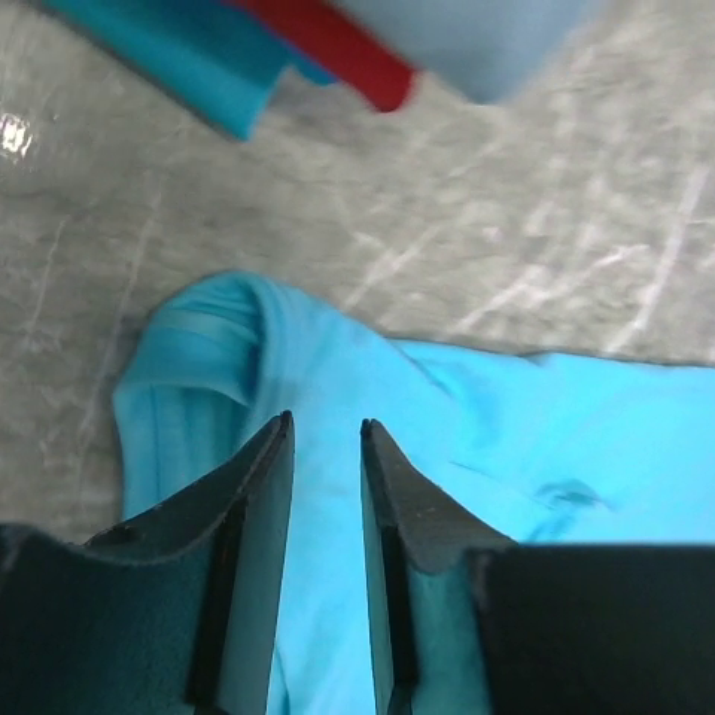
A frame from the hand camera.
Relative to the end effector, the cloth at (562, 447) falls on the right.
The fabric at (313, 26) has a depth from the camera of 12.2 centimetres.
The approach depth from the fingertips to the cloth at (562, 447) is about 9.0 centimetres.
